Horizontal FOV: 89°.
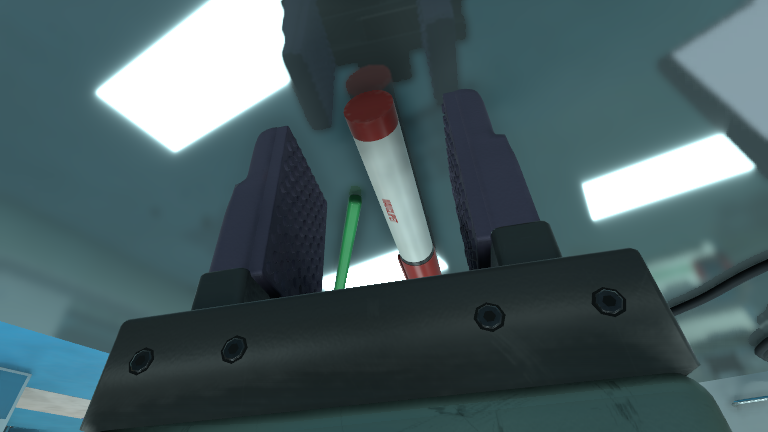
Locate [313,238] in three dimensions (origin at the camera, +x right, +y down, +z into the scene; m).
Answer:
(-0.022, 0.007, 0.123)

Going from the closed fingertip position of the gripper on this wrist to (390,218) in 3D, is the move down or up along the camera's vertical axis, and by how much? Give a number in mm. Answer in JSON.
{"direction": "down", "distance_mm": 21}

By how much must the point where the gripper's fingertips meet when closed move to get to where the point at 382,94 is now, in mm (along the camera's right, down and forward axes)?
(2, -21, 3)

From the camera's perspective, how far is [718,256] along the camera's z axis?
0.759 ft

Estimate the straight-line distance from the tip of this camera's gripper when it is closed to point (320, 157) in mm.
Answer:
37

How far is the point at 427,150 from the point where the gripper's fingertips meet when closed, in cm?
3.5

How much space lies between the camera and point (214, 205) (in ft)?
0.58

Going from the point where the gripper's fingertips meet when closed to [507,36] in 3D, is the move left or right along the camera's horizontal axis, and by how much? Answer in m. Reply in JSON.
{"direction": "right", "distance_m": 0.041}

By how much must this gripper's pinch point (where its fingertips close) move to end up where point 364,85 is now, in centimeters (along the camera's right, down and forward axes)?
(-0.4, -2.5, 0.5)

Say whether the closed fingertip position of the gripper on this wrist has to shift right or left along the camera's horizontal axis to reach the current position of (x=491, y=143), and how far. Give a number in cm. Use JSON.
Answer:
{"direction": "right", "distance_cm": 2.8}

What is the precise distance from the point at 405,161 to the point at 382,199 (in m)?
0.02

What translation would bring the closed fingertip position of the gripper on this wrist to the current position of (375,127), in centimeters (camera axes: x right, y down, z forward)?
(-0.1, -0.9, -0.2)

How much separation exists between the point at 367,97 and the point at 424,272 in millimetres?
97

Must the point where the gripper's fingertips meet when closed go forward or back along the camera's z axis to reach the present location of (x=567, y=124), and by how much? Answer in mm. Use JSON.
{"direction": "forward", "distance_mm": 21}

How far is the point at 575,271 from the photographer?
0.06m

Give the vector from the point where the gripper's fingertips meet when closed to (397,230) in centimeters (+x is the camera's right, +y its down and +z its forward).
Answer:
(0.8, 2.6, 4.2)

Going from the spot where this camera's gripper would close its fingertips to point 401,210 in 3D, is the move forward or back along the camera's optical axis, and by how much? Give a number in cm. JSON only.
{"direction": "forward", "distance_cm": 3.0}

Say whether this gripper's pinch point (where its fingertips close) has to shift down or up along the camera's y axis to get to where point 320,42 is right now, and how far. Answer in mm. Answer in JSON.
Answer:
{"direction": "up", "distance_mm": 34}

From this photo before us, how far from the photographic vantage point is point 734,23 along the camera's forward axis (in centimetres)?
12.3

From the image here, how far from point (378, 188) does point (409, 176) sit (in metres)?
0.01
